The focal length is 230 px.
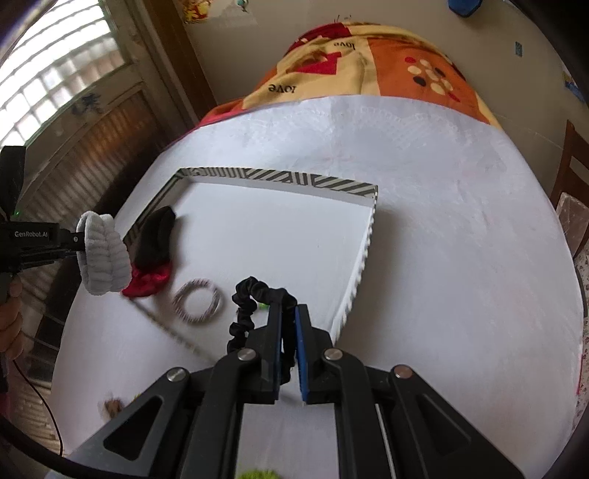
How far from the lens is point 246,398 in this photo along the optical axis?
2.46 inches

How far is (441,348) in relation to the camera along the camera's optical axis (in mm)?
156

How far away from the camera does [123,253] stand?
0.18 m

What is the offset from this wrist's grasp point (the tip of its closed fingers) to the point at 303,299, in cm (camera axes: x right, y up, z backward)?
(1.7, -0.9, -8.5)

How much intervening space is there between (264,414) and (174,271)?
0.20 meters

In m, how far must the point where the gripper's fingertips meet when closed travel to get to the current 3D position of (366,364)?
0.10

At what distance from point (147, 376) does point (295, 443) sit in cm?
18.0

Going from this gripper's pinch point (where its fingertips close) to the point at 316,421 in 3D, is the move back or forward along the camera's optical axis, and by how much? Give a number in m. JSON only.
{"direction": "forward", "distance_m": 0.021}

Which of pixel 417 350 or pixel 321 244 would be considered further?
pixel 321 244

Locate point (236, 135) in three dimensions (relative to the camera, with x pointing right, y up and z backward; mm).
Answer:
(-85, 209, -359)

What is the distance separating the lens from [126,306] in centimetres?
25.9

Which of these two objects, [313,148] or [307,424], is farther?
[313,148]

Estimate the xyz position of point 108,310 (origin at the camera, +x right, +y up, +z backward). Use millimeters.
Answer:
(-273, -91, -264)

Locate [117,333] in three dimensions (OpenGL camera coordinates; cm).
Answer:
(-23.5, -11.4, -23.8)

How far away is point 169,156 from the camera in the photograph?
42.7 centimetres

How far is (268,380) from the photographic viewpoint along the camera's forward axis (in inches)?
2.57

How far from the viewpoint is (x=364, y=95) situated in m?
0.29

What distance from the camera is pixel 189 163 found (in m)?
0.39

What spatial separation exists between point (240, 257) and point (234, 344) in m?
0.14

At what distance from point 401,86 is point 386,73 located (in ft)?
0.19

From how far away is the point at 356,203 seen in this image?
26.0 centimetres

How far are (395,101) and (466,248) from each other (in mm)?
248

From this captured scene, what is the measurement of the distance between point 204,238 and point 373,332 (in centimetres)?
23.2

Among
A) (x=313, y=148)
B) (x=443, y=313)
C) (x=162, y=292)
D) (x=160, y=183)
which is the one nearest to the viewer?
(x=443, y=313)

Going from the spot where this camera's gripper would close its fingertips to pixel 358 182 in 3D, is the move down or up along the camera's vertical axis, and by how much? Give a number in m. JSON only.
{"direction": "up", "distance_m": 0.114}

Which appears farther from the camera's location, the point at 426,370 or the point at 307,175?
the point at 307,175

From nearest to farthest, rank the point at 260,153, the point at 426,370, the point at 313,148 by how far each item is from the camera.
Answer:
1. the point at 426,370
2. the point at 313,148
3. the point at 260,153
